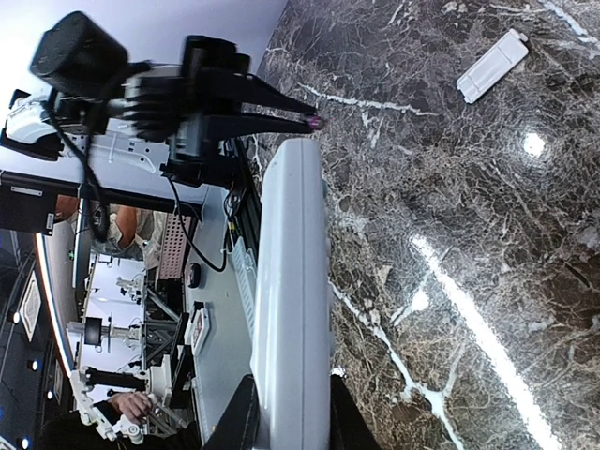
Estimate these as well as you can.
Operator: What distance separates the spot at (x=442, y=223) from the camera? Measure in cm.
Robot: 19.5
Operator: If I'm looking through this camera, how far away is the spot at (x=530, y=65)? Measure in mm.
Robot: 139
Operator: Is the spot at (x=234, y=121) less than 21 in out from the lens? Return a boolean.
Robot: true
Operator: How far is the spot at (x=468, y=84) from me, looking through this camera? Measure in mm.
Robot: 180
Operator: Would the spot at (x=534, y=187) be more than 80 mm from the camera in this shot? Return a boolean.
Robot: true
